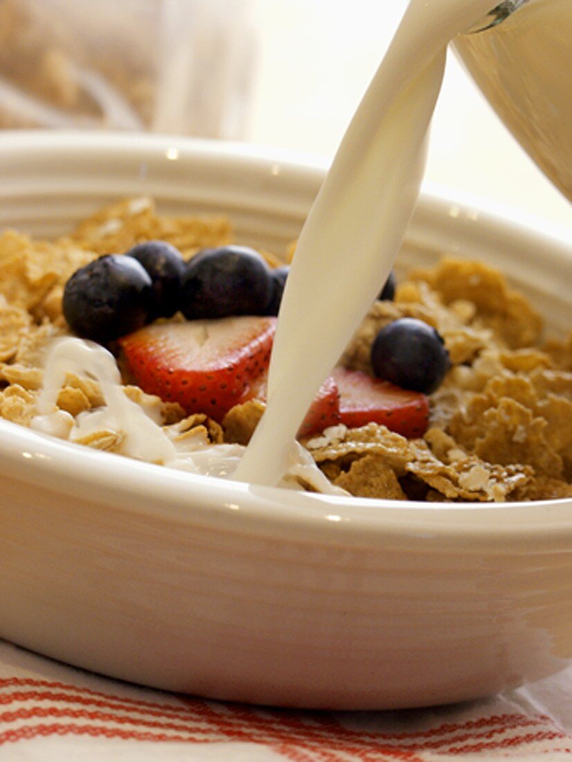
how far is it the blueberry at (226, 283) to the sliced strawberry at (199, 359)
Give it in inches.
roughly 0.9 inches
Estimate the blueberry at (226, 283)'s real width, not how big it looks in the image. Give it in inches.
roughly 0.7 inches
